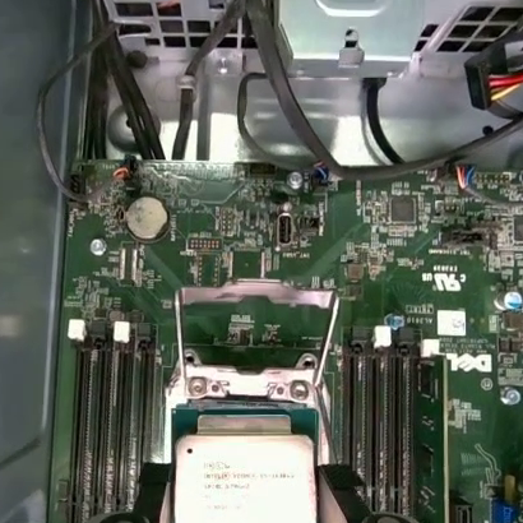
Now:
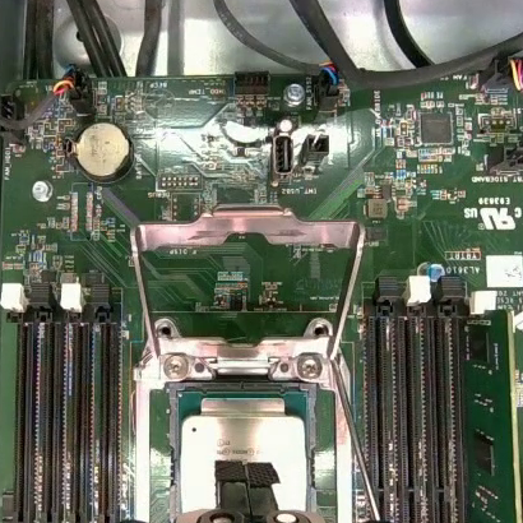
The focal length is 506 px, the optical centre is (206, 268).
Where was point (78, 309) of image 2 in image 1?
[126, 341]
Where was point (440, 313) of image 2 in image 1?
[399, 354]
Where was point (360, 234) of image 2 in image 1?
[336, 299]
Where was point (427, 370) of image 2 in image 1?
[389, 397]
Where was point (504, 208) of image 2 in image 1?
[452, 274]
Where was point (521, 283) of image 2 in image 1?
[463, 333]
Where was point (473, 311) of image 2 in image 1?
[423, 354]
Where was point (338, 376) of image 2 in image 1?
[321, 399]
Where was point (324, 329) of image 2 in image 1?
[311, 363]
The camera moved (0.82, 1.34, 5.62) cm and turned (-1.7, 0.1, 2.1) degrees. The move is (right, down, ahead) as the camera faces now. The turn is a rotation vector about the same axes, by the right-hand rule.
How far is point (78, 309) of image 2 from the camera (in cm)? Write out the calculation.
Same point in image 1: (126, 341)
Lens distortion: small
Corrected for the turn = (126, 341) rotated by (1.7, -0.1, -2.1) degrees = (128, 329)
Parallax in x = 128 - 78 = 50 px
Pixels from centre = 128 - 206 = -78 px
Depth = (focal length · move right - pixels from centre · move ahead) / parallax = (506 · 0.82 - (-78) · 5.62) / 50 = (414.92 - (-438.36)) / 50 = 853.28 / 50 = 17.1 cm
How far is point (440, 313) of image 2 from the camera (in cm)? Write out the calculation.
Same point in image 1: (399, 354)
Lens distortion: small
Corrected for the turn = (399, 354) rotated by (1.7, -0.1, -2.1) degrees = (400, 332)
Parallax in x = 400 - 440 = -40 px
Pixels from centre = 400 - 206 = 194 px
Depth = (focal length · move right - pixels from centre · move ahead) / parallax = (506 · 0.82 - 194 · 5.62) / (-40) = (414.92 - 1090.28) / (-40) = -675.36 / (-40) = 16.9 cm
